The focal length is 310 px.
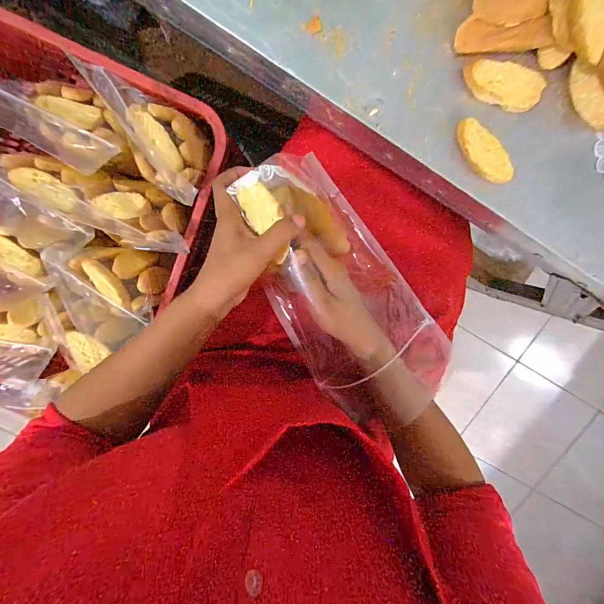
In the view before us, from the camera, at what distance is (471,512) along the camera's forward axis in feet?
1.065

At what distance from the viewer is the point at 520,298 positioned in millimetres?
751

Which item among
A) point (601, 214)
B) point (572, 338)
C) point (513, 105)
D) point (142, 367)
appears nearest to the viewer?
point (142, 367)

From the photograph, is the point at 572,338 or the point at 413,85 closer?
the point at 413,85

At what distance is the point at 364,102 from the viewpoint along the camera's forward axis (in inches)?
13.67

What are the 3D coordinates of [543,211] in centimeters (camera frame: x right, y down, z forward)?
(29.4, -11.1, 37.3)

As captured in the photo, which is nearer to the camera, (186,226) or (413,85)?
(413,85)

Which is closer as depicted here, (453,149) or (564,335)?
(453,149)

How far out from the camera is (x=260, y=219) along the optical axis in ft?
0.973

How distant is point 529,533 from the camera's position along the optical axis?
4.870 feet

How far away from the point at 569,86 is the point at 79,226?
0.647 m

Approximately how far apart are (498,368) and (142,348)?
132.9 cm

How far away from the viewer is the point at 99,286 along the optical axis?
0.475m

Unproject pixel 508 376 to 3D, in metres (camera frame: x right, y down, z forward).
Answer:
(0.797, 0.288, 1.202)

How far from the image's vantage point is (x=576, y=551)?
53.24 inches

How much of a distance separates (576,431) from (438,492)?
4.199 ft

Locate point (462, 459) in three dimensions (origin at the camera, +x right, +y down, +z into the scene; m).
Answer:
(0.178, 0.175, 0.349)

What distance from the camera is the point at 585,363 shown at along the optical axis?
1266mm

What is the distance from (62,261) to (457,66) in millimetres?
584

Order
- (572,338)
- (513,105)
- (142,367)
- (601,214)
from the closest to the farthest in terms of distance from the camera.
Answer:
(142,367), (513,105), (601,214), (572,338)

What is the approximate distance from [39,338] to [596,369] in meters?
1.794

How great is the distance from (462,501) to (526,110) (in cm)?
43.5

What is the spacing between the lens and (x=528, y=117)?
34.9 centimetres
